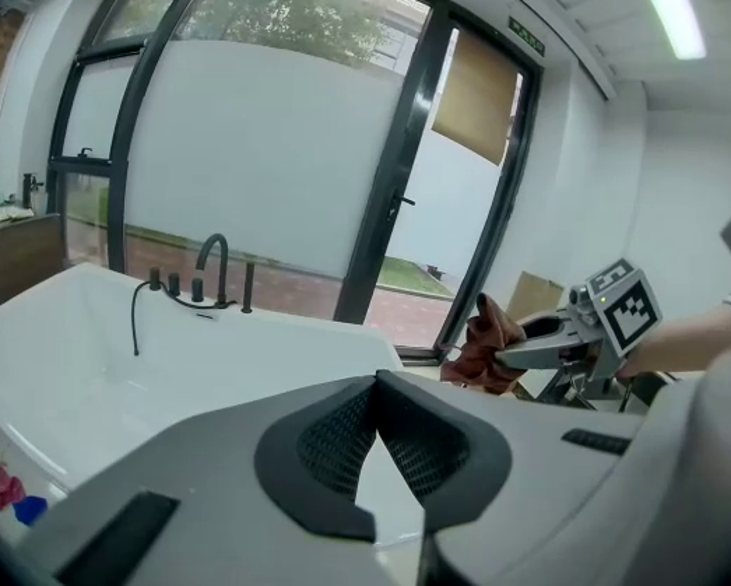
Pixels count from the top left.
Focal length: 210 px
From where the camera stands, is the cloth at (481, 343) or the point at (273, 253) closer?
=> The cloth at (481, 343).
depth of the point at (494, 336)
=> Approximately 22.0 centimetres.
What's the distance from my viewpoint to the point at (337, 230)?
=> Approximately 113.2 centimetres.
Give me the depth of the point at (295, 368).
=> Approximately 69.8 centimetres.
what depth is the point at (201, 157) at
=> Approximately 81.2 centimetres.
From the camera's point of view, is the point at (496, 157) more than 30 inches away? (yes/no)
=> Yes.
